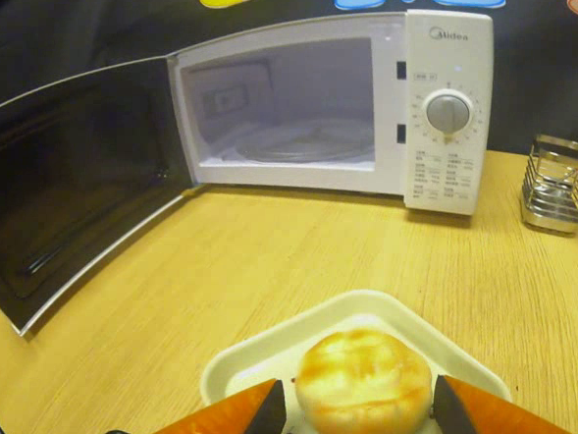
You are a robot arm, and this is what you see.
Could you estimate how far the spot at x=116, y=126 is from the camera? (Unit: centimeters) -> 35.4cm
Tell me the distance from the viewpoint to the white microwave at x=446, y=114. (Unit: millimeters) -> 244mm
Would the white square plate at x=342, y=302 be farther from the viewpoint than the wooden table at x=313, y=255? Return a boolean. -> False
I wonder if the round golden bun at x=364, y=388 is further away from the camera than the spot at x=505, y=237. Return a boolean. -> False
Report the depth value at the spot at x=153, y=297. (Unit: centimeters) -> 29.5cm
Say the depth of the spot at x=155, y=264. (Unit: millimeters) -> 346mm
